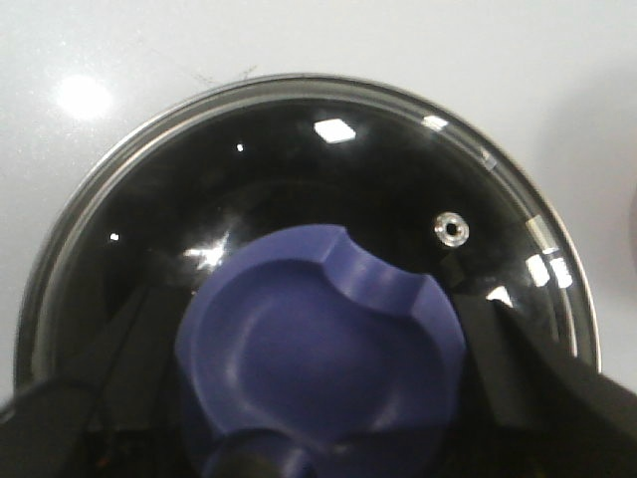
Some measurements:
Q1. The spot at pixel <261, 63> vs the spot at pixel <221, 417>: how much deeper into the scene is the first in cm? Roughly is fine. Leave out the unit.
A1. 16

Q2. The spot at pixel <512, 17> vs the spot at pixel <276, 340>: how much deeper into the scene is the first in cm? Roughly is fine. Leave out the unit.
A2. 17

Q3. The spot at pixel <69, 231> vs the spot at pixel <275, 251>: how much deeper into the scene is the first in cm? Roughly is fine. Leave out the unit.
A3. 6

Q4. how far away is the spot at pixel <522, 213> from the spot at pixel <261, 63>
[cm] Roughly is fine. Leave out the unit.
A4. 15

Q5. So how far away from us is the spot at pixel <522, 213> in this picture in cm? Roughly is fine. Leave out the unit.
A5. 16

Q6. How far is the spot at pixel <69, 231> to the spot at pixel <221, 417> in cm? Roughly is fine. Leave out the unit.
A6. 9

